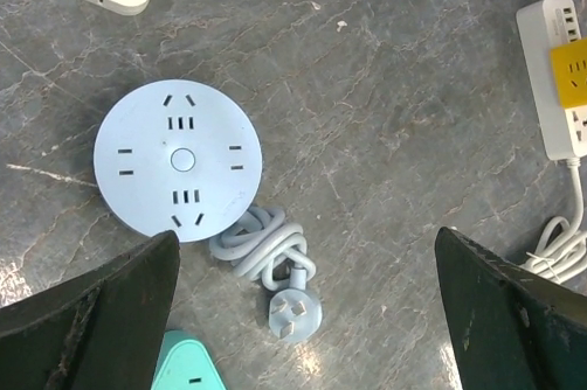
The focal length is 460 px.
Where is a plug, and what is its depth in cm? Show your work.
Position in the image: (296, 313)
Opposite edges: (276, 294), (320, 322)
Span in pixels = √((320 - 276)² + (322 - 294)²) = 52 px
True span ≈ 3.6 cm
Depth = focal length · true span / span in pixels = 460 · 3.6 / 52 = 31.8 cm
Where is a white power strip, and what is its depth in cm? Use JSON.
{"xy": [547, 22], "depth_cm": 43.4}
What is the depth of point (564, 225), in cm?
46.8
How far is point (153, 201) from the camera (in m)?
0.269
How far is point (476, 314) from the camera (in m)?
0.111
